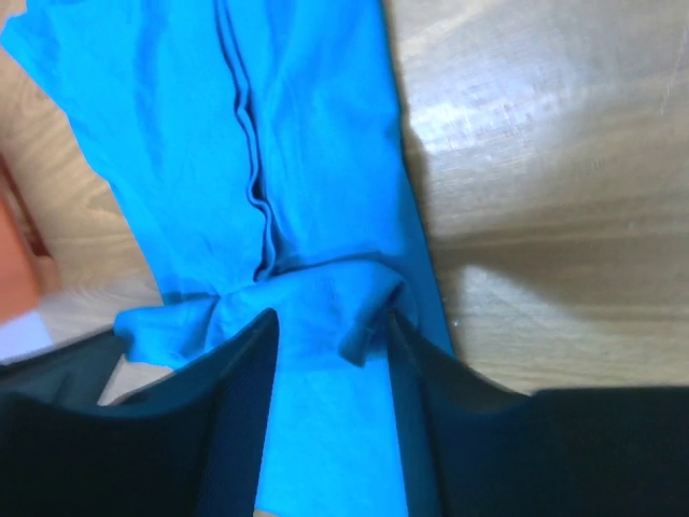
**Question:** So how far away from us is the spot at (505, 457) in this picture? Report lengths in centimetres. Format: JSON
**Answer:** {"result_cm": 4.9}

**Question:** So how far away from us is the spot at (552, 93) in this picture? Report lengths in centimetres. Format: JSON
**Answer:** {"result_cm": 12.0}

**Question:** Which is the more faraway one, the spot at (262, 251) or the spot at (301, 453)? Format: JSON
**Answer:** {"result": "spot at (301, 453)"}

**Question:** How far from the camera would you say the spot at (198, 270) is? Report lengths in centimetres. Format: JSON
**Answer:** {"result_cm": 26.0}

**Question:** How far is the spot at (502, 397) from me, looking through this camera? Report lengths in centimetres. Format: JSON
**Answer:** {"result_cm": 7.1}

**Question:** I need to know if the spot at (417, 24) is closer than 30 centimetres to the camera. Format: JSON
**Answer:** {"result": true}

